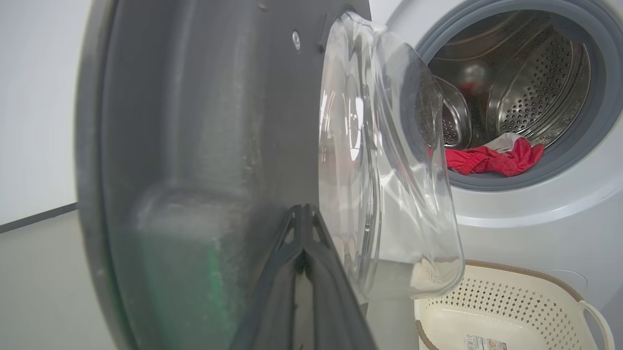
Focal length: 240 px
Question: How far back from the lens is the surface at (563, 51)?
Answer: 55.6 cm

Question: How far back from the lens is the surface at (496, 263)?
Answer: 51.5 cm

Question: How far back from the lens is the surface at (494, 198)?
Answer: 48.1 cm

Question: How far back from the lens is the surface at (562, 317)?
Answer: 44.1 cm

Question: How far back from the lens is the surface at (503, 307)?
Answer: 53.5 cm

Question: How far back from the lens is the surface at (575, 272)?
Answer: 46.8 cm

